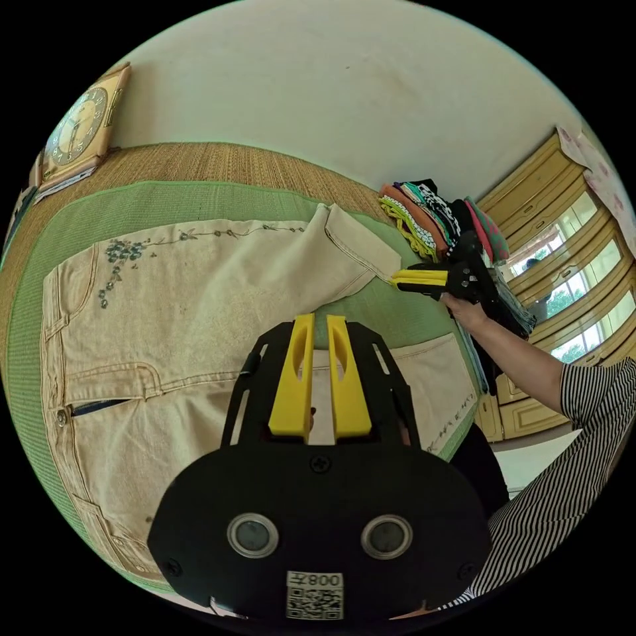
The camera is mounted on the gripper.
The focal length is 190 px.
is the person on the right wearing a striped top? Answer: yes, a striped top
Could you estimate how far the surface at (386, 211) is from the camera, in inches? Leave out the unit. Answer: 24.4
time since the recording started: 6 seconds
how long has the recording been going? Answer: 6 seconds
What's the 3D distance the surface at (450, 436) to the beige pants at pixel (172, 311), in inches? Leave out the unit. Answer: 20.3
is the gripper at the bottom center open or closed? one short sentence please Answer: the gripper is open.
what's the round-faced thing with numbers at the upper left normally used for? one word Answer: timekeeping
